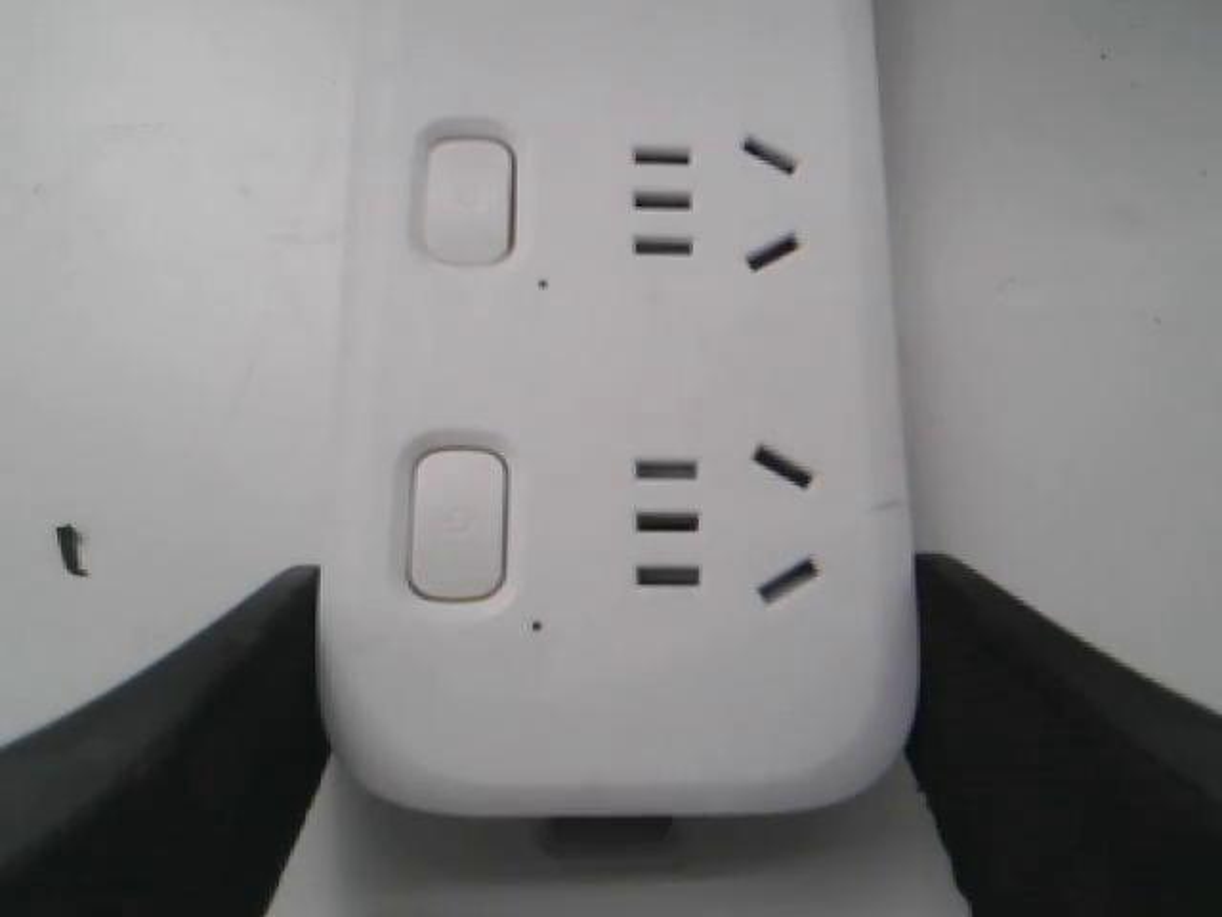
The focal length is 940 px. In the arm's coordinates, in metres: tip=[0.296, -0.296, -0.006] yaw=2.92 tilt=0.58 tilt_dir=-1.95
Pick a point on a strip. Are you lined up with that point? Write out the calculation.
Strip: at (611, 709)
Going straight down, the gripper lands at: (620, 666)
Offset right in the image: about -0.003 m
Offset up in the image: about -0.003 m
Image right, in the arm's axes = (cos(yaw), sin(yaw)) = (cos(2.92), sin(2.92)) = (-0.976, 0.220)
Image up, in the arm's axes = (-sin(yaw), cos(yaw)) = (-0.220, -0.976)
Move = offset right * image right + offset up * image up = -0.003 * (-0.976, 0.220) + (-0.003) * (-0.220, -0.976) = (0.004, 0.002) m
Goal = tip + move = (0.296, -0.296) + (0.004, 0.002) = (0.300, -0.294) m
Distance to move = sqrt(0.004^2 + 0.002^2) = 0.004 m
Lined up (within 0.02 m)? 0.004 < 0.02, so yes
